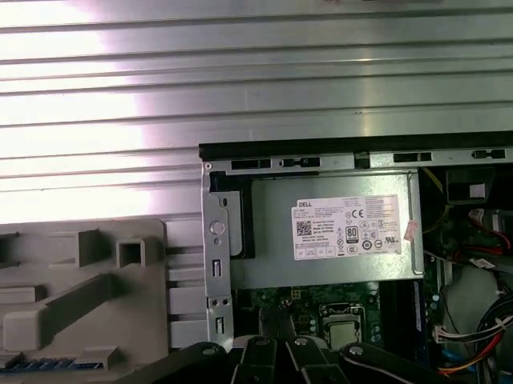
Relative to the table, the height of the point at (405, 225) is 156 millimetres.
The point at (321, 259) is 155 millimetres above the table.
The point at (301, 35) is 0 millimetres above the table.
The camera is 380 millimetres above the table.
